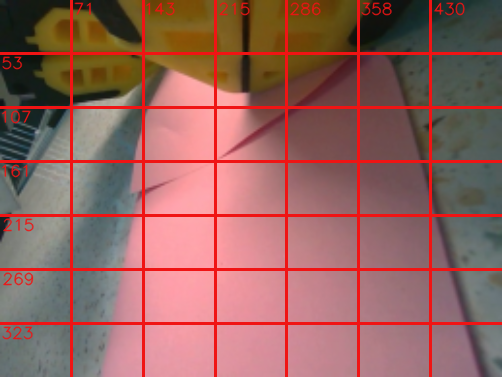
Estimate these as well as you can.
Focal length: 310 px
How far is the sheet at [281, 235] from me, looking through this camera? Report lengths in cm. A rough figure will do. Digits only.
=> 7
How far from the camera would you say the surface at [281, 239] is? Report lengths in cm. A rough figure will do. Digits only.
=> 6
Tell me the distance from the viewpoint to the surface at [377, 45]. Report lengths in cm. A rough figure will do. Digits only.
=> 6
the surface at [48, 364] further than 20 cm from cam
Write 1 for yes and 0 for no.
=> 0
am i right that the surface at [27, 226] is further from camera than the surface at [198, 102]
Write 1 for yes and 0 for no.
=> 1
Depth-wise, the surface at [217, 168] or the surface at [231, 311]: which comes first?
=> surface at [231, 311]
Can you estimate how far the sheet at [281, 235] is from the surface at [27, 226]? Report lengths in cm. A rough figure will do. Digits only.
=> 37
